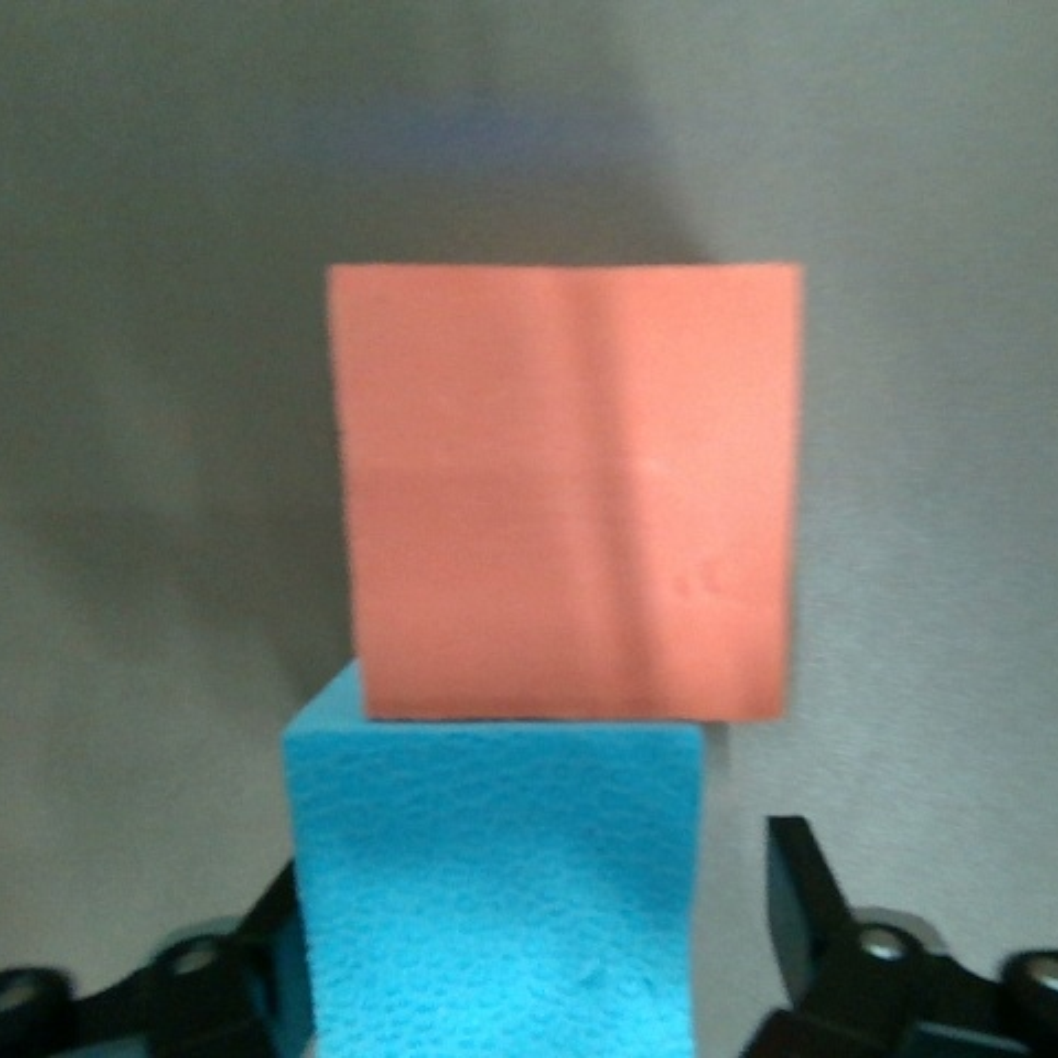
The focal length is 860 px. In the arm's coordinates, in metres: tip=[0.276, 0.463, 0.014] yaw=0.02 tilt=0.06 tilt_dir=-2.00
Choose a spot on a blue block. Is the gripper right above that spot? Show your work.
Blue block: pixel (494, 882)
Going straight down, the gripper lands at: (564, 842)
Error right in the image ≈ -0.006 m
Error up in the image ≈ 0.018 m (as if seen from straight overhead; perspective puts the point's pixel below the landing spot)
Image right, in the arm's axes = (cos(yaw), sin(yaw)) = (cos(0.02), sin(0.02)) = (1.000, 0.020)
Image up, in the arm's axes = (-sin(yaw), cos(yaw)) = (-0.020, 1.000)
Move = error right · image right + error up · image up = -0.006 · (1.000, 0.020) + 0.018 · (-0.020, 1.000) = (-0.006, 0.018) m
New position = tip + move = (0.276, 0.463) + (-0.006, 0.018) = (0.270, 0.481) m
Length of the move = √((-0.006)² + 0.018²) = 0.019 m
Lined up (within 0.02 m)? 0.019 < 0.02, so yes
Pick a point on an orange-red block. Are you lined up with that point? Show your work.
Orange-red block: pixel (567, 492)
Going straight down, the gripper lands at: (564, 842)
Error right in the image ≈ 0.005 m
Error up in the image ≈ 0.073 m
Image right, in the arm's axes = (cos(yaw), sin(yaw)) = (cos(0.02), sin(0.02)) = (1.000, 0.020)
Image up, in the arm's axes = (-sin(yaw), cos(yaw)) = (-0.020, 1.000)
Move = error right · image right + error up · image up = 0.005 · (1.000, 0.020) + 0.073 · (-0.020, 1.000) = (0.004, 0.073) m
New position = tip + move = (0.276, 0.463) + (0.004, 0.073) = (0.280, 0.536) m
Length of the move = √(0.004² + 0.073²) = 0.073 m
Lined up (within 0.02 m)? 0.073 ≥ 0.02, so no
